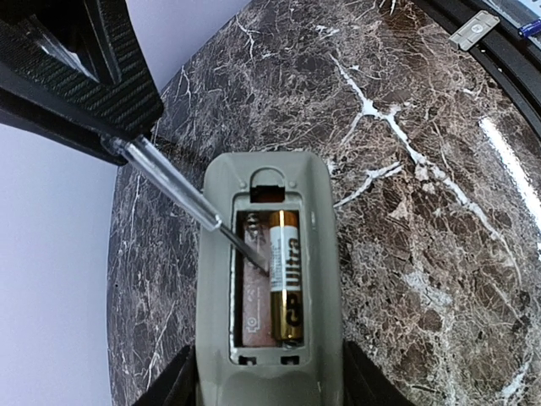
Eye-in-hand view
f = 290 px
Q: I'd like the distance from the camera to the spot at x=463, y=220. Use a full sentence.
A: The estimated depth of the spot at x=463, y=220 from the camera is 16.9 centimetres.
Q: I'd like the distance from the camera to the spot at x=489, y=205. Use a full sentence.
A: The estimated depth of the spot at x=489, y=205 from the camera is 15.7 centimetres.
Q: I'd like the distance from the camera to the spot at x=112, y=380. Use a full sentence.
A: The estimated depth of the spot at x=112, y=380 from the camera is 43.8 centimetres.
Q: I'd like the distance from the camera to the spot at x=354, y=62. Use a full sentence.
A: The estimated depth of the spot at x=354, y=62 from the camera is 27.2 centimetres.
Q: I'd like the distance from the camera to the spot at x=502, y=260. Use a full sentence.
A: The estimated depth of the spot at x=502, y=260 from the camera is 14.2 centimetres.
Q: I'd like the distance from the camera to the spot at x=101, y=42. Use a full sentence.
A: The estimated depth of the spot at x=101, y=42 from the camera is 6.7 centimetres.
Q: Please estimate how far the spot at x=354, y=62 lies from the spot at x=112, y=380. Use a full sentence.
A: The vector from the spot at x=354, y=62 to the spot at x=112, y=380 has a length of 64.8 centimetres.
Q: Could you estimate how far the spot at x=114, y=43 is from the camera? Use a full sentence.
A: In camera coordinates, the spot at x=114, y=43 has a depth of 6.7 centimetres.
